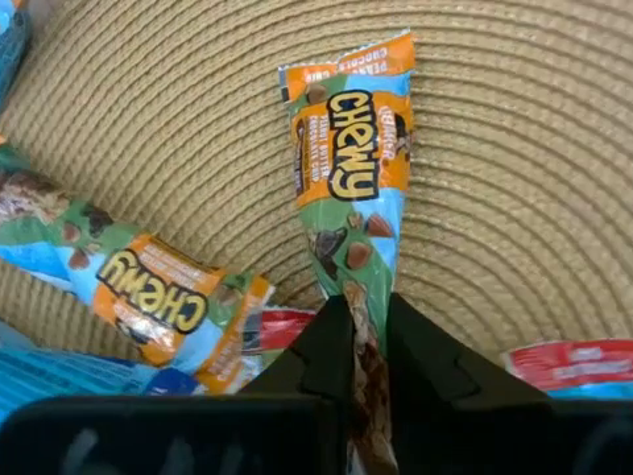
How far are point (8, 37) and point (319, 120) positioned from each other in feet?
0.402

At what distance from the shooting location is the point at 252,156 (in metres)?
0.143

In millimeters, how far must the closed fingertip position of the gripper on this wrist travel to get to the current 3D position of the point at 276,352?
26

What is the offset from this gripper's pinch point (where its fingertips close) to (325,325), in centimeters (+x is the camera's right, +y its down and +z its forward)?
(-1.2, -0.3, -2.3)

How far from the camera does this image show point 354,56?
0.121m

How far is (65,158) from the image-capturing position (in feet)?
0.532

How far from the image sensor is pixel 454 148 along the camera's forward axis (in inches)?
4.99

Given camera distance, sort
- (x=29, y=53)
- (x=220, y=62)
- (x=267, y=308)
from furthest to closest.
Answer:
(x=29, y=53) → (x=220, y=62) → (x=267, y=308)

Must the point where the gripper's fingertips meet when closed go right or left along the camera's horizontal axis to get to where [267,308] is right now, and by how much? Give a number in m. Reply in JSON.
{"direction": "left", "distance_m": 0.028}

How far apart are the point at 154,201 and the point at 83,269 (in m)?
0.034

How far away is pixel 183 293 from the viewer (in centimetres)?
12.8

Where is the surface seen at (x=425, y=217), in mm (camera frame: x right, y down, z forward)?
(33, -6, 128)

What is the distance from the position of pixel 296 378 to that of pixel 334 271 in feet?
0.133

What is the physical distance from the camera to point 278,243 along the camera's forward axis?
13.9 centimetres

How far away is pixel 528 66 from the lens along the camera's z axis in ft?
0.407

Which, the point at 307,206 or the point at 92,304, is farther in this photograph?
the point at 92,304

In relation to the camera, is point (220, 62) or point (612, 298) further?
point (220, 62)

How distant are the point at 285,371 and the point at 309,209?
0.051m

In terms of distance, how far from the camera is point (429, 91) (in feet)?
0.423

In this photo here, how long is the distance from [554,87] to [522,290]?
2.34 inches

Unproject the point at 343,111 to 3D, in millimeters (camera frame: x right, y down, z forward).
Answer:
(7, -34, 116)

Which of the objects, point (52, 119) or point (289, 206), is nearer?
point (289, 206)

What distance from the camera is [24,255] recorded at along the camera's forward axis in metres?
0.142

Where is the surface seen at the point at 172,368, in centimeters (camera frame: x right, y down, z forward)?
(-4.1, 3.7, 12.2)

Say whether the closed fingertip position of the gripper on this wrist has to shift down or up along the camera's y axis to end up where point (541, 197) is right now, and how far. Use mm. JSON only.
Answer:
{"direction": "up", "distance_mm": 32}

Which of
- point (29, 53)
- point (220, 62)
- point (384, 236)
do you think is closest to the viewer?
point (384, 236)

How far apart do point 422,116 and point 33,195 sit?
0.423 ft
